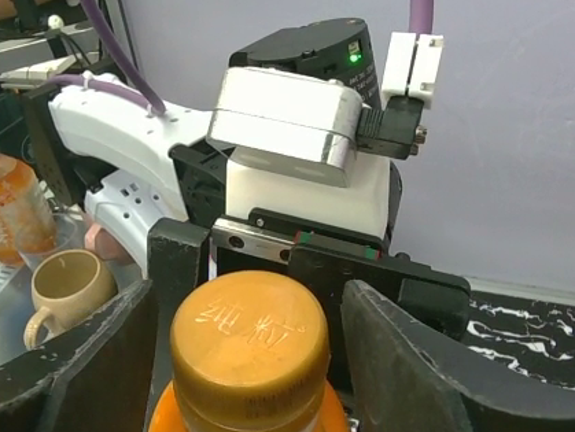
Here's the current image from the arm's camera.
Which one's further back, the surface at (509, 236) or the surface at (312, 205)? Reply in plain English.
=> From the camera's viewpoint, the farther of the surface at (509, 236) and the surface at (312, 205) is the surface at (509, 236).
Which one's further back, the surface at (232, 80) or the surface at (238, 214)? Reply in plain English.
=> From the camera's viewpoint, the farther of the surface at (232, 80) and the surface at (238, 214) is the surface at (238, 214).
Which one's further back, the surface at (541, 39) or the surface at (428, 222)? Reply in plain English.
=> From the camera's viewpoint, the farther of the surface at (541, 39) and the surface at (428, 222) is the surface at (428, 222).
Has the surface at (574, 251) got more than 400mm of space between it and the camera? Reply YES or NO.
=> YES.
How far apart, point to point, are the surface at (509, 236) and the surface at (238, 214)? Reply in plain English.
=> The vector from the surface at (509, 236) to the surface at (238, 214) has a length of 596mm.
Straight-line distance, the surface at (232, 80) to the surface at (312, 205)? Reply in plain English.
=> As the crow flies, the surface at (232, 80) to the surface at (312, 205) is 57mm.
